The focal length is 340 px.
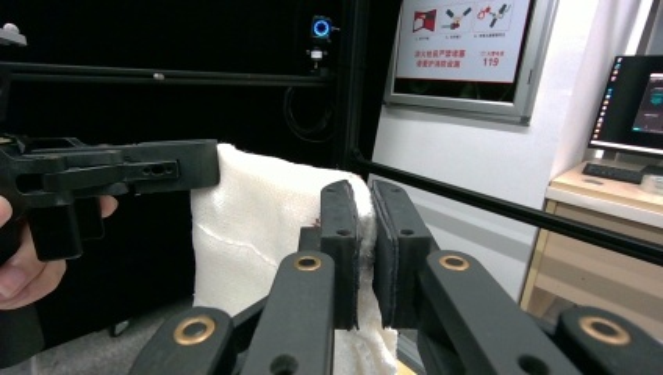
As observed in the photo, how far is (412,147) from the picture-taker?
152.4 centimetres

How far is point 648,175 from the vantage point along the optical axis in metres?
1.09

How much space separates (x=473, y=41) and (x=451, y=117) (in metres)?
0.29

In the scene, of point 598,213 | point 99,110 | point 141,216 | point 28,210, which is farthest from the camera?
point 141,216

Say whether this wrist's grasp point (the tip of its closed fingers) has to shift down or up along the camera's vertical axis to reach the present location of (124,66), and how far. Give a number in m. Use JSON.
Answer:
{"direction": "up", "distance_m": 0.346}

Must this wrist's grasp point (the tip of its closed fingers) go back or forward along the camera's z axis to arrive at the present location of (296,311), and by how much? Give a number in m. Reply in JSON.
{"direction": "back", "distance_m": 0.056}

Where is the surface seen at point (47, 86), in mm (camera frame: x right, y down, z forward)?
(-738, -263, 880)

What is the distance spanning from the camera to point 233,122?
4.119 ft

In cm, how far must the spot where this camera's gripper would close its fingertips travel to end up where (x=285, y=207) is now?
5.5

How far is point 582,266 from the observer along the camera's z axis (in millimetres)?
1160

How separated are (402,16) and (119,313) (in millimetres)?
1655

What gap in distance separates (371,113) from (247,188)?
57.27 inches

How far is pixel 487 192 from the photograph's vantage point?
1.31 metres

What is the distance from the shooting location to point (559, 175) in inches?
47.54

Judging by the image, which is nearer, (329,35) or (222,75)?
(222,75)

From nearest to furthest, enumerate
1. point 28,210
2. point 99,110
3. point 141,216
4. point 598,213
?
point 28,210 < point 99,110 < point 598,213 < point 141,216

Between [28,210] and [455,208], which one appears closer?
[28,210]

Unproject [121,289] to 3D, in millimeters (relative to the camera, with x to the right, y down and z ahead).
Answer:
(-796, 390, 1281)

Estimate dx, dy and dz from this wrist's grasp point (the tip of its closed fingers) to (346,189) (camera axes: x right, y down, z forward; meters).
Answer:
(-0.004, -0.006, -0.002)

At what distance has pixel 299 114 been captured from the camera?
1420 mm

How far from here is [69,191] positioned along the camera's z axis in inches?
5.64

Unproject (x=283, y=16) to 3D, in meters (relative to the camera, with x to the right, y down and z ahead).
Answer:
(-0.169, -0.615, 1.217)

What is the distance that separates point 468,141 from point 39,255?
1.37m

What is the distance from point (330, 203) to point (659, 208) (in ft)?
4.23

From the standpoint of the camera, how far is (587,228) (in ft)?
2.75

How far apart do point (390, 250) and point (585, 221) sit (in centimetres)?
131.6
